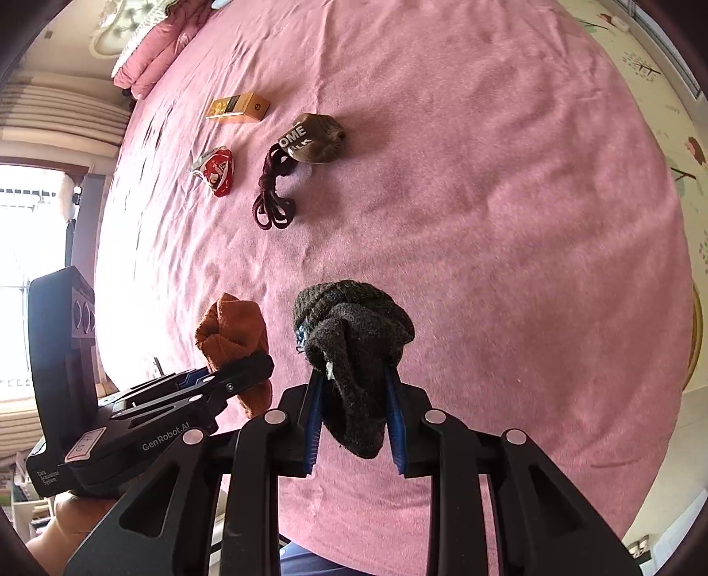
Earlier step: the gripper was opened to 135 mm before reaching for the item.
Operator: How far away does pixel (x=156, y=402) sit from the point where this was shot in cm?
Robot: That's 10.5 cm.
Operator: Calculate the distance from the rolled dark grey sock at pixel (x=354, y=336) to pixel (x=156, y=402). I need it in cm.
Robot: Looks like 10.8 cm.
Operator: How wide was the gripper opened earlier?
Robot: 135 mm
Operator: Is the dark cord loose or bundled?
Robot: The cord is bundled into loops.
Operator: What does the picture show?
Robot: Black grippers work over a pink-covered surface, one holding a dark knitted item, with a few small objects lying nearby.
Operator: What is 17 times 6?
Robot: 102
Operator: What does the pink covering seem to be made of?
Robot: It seems to be made of soft fabric.
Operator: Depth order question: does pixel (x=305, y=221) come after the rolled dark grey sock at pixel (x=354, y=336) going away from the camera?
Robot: Yes
